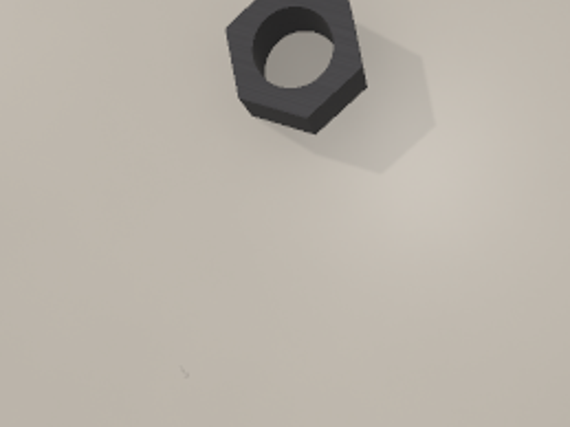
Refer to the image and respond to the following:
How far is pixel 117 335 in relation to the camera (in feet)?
0.62

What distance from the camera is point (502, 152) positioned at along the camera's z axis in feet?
0.60

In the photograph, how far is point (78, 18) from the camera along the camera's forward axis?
0.670ft

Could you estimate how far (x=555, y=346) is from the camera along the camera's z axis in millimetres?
174

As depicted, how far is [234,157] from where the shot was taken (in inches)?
7.58

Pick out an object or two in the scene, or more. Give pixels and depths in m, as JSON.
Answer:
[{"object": "nut", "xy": [278, 23], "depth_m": 0.187}]
